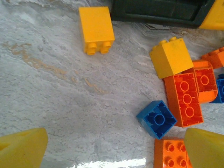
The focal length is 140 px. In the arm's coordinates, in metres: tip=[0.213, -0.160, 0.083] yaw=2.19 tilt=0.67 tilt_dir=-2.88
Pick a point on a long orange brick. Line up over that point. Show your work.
Long orange brick: pixel (184, 98)
Spot straight below the gripper: (99, 124)
Error right in the picture ≈ 0.106 m
Error up in the picture ≈ 0.031 m
Picture right, in the arm's axes = (cos(yaw), sin(yaw)) = (cos(2.19), sin(2.19)) = (-0.580, 0.814)
Picture up, in the arm's axes = (-sin(yaw), cos(yaw)) = (-0.814, -0.580)
Move = error right × picture right + error up × picture up = 0.106 × (-0.580, 0.814) + 0.031 × (-0.814, -0.580) = (-0.087, 0.068) m
Target = tip + move = (0.213, -0.160) + (-0.087, 0.068) = (0.126, -0.092) m
Distance to move = √((-0.087)² + 0.068²) = 0.110 m
Lined up to begin with (within 0.02 m)? 0.110 ≥ 0.02, so no
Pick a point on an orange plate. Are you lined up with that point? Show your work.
Orange plate: pixel (171, 153)
Spot straight below the gripper: (99, 124)
Error right in the picture ≈ 0.081 m
Error up in the picture ≈ -0.033 m
Picture right, in the arm's axes = (cos(yaw), sin(yaw)) = (cos(2.19), sin(2.19)) = (-0.580, 0.814)
Picture up, in the arm's axes = (-sin(yaw), cos(yaw)) = (-0.814, -0.580)
Move = error right × picture right + error up × picture up = 0.081 × (-0.580, 0.814) + (-0.033) × (-0.814, -0.580) = (-0.020, 0.085) m
Target = tip + move = (0.213, -0.160) + (-0.020, 0.085) = (0.193, -0.075) m
Distance to move = √((-0.020)² + 0.085²) = 0.087 m
Lined up (within 0.02 m)? 0.087 ≥ 0.02, so no
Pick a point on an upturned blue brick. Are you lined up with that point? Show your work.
Upturned blue brick: pixel (156, 119)
Spot straight below the gripper: (99, 124)
Error right in the picture ≈ 0.066 m
Error up in the picture ≈ 0.005 m
Picture right, in the arm's axes = (cos(yaw), sin(yaw)) = (cos(2.19), sin(2.19)) = (-0.580, 0.814)
Picture up, in the arm's axes = (-sin(yaw), cos(yaw)) = (-0.814, -0.580)
Move = error right × picture right + error up × picture up = 0.066 × (-0.580, 0.814) + 0.005 × (-0.814, -0.580) = (-0.042, 0.051) m
Target = tip + move = (0.213, -0.160) + (-0.042, 0.051) = (0.171, -0.109) m
Distance to move = √((-0.042)² + 0.051²) = 0.066 m
Lined up (within 0.02 m)? 0.066 ≥ 0.02, so no
